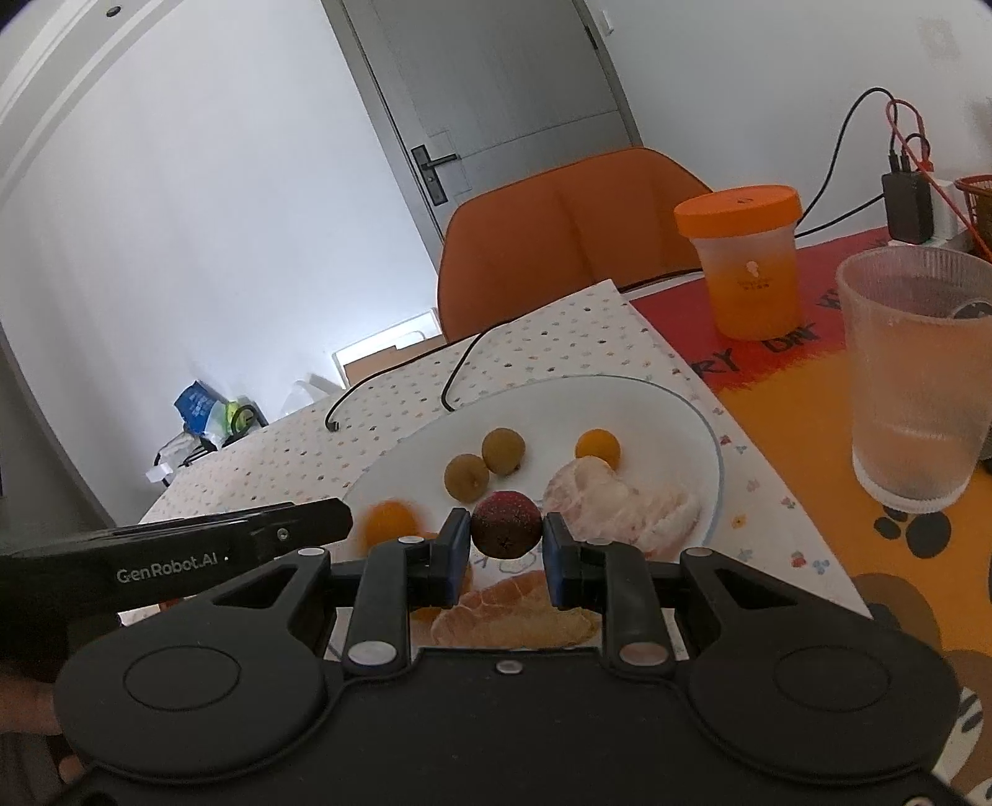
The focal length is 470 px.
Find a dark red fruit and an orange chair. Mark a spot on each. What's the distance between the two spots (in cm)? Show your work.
Dark red fruit: pixel (505, 524), depth: about 13.2 cm
Orange chair: pixel (570, 198), depth: about 68.7 cm
Offset across the image: about 38.7 cm
Depth offset = 68.7 - 13.2 = 55.5 cm
Straight-line distance = sqrt(offset across the image^2 + depth offset^2) = sqrt(38.7^2 + 55.5^2) = 67.7 cm
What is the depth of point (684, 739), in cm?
4.0
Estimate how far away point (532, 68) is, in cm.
131.6
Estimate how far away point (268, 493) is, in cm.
39.8
